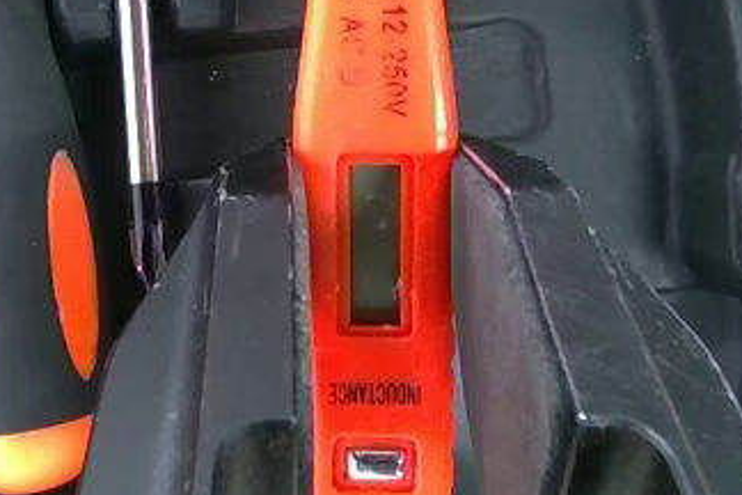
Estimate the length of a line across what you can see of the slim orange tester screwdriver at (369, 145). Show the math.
Real span ~ 1.7 cm
Opposite edges: (291, 145), (459, 145)
Span in the image = 459 - 291 = 168 px
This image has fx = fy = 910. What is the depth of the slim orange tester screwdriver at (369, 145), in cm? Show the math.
Distance = focal length * real span / span in the image = 910 * 1.7 / 168 = 9.2 cm
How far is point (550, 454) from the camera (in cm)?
6.2
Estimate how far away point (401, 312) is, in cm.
9.3
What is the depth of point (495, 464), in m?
0.07
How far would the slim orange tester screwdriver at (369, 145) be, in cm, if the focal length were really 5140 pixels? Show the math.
Distance = focal length * real span / span in the image = 5140 * 1.7 / 168 = 52.0 cm
